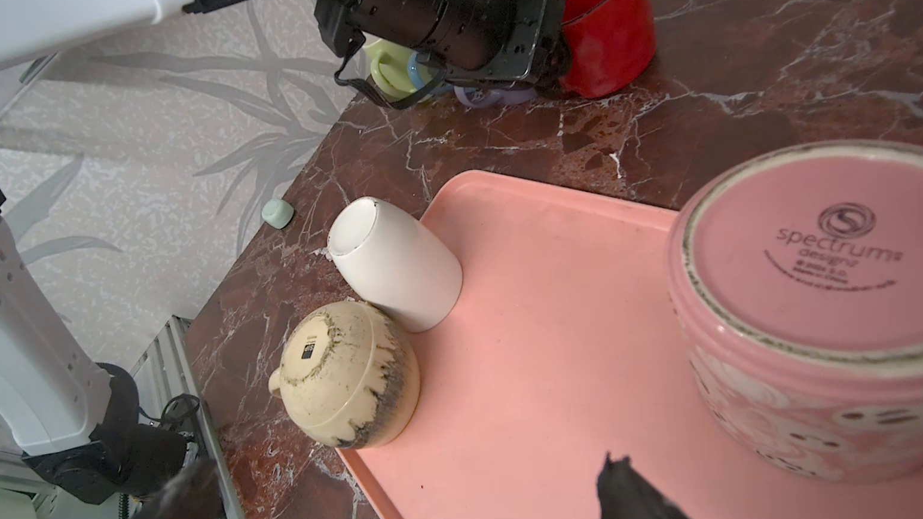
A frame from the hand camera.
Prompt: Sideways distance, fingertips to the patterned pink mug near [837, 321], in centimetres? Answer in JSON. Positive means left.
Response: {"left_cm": -12.3}

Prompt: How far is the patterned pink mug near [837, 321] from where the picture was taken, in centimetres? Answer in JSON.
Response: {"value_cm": 11.5}

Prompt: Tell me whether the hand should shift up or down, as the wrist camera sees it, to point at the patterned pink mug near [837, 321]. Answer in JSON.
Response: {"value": "up"}

